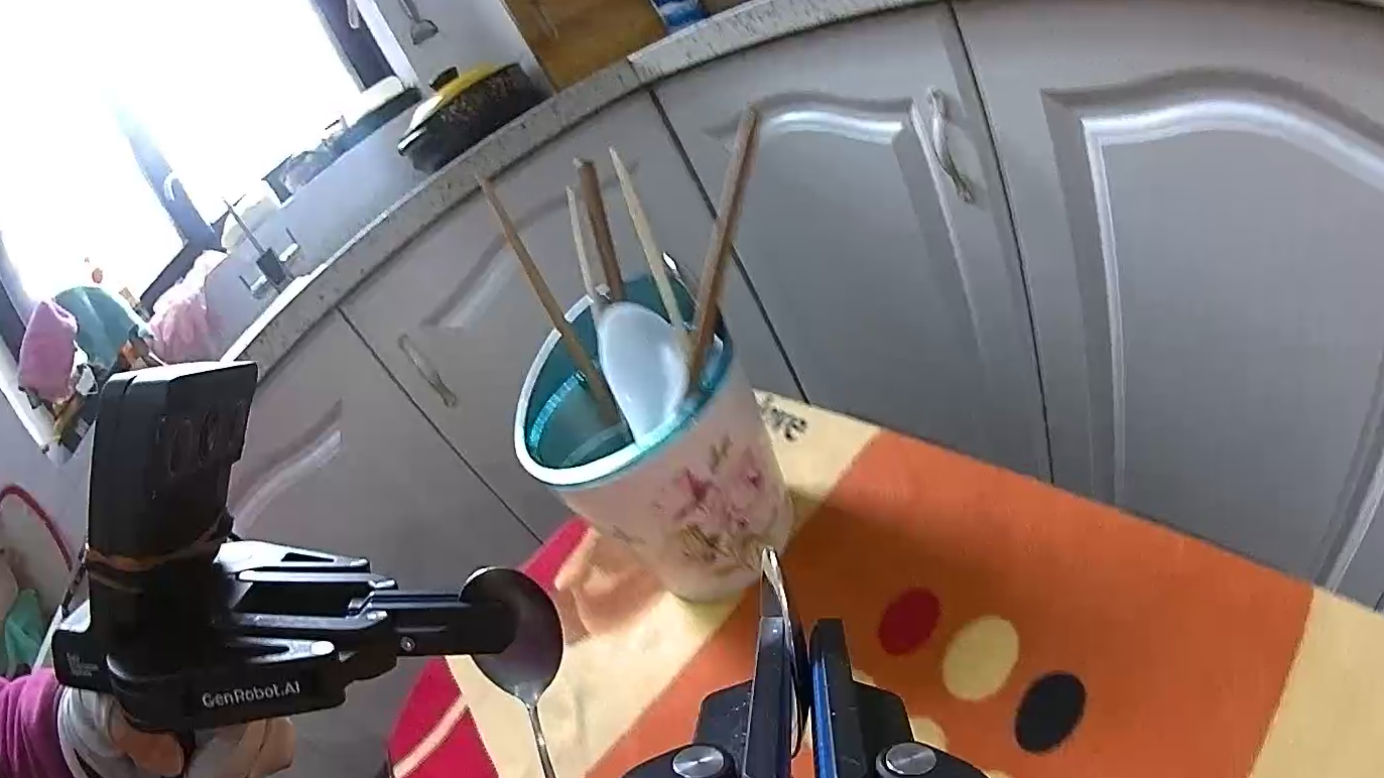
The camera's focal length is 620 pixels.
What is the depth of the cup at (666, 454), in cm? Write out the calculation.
True span: about 10.5 cm
Endpoints: (553, 491), (763, 423)
Span in pixels = sqrt((763 - 553)^2 + (491 - 423)^2) = 221 px
Distance = focal length * true span / span in pixels = 620 * 10.5 / 221 = 29.5 cm
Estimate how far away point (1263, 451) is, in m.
0.451
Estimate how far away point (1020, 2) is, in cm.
32.3
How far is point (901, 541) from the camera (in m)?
0.317
